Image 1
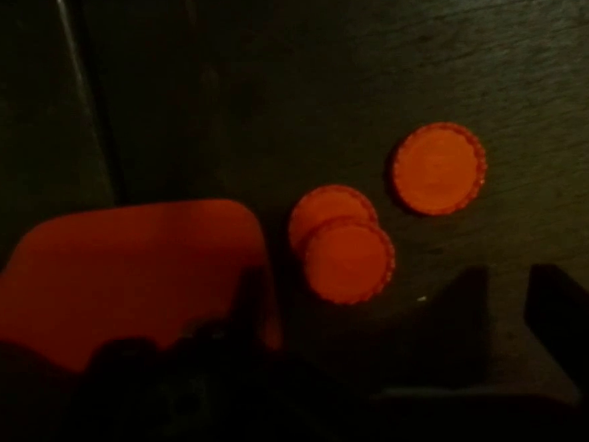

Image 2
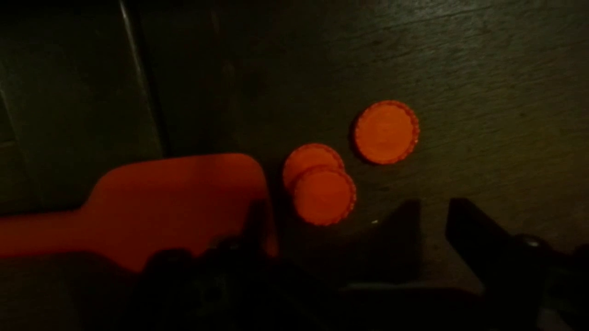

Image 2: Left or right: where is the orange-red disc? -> right
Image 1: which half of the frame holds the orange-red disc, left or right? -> right
